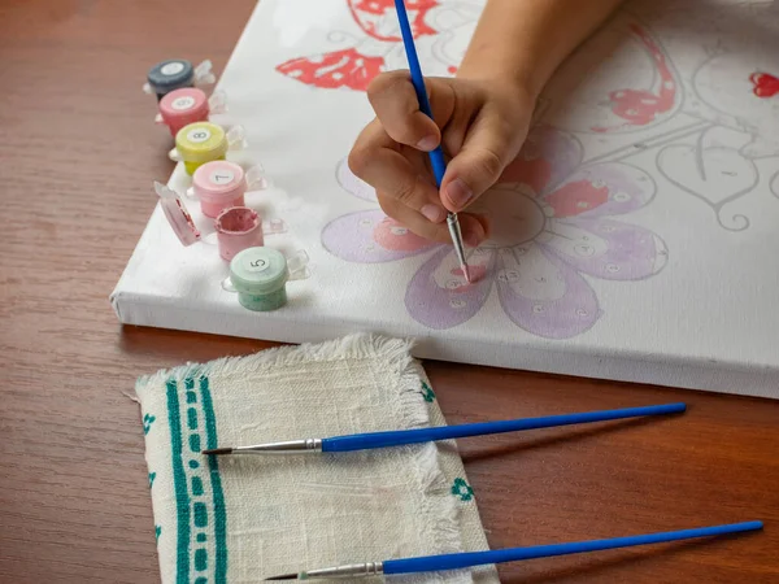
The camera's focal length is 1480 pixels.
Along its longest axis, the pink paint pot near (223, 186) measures 31 mm.
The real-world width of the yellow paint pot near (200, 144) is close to 22 mm.
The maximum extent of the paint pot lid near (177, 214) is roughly 28 mm.
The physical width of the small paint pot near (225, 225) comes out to 18 mm.
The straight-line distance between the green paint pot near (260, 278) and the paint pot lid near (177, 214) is 49 mm.
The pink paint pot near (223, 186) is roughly 20 mm across.
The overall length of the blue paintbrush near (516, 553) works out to 162 mm.
